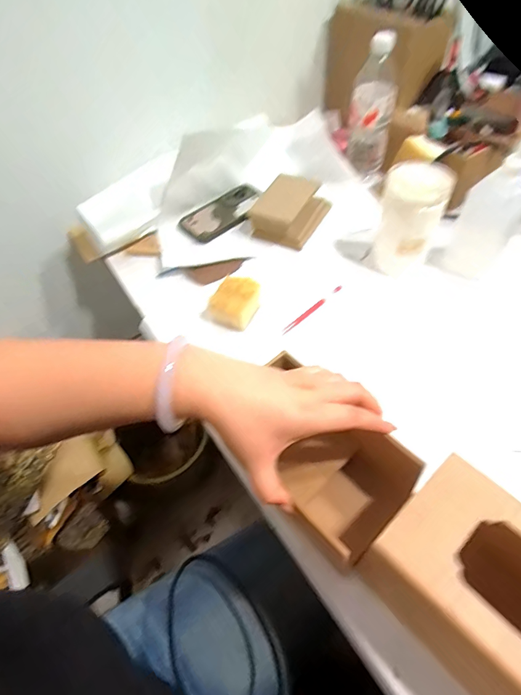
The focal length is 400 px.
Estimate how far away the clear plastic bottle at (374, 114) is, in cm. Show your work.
Edge pixels: (392, 29), (363, 178)
True size across the view ≈ 27.9 cm
Size in the image = √((392 - 363)² + (178 - 29)²) = 152 px
Distance = focal length × true size / size in the image = 400 × 27.9 / 152 = 73.4 cm
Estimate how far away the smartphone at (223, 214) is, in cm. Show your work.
Edge pixels: (185, 233), (259, 192)
True size across the view ≈ 15.8 cm
Size in the image = √((259 - 185)² + (233 - 192)²) = 85 px
Distance = focal length × true size / size in the image = 400 × 15.8 / 85 = 74.4 cm
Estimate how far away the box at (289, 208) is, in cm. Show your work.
Edge pixels: (312, 180), (267, 241)
True size across the view ≈ 13.2 cm
Size in the image = √((312 - 267)² + (241 - 180)²) = 76 px
Distance = focal length × true size / size in the image = 400 × 13.2 / 76 = 69.5 cm
